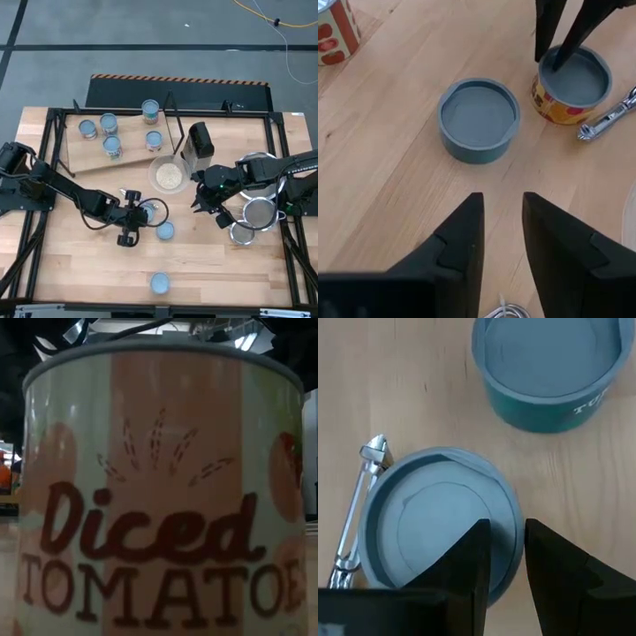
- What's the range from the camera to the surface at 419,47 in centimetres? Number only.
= 29.8
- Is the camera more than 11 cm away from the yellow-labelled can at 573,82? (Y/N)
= Y
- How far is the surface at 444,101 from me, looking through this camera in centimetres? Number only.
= 24.2
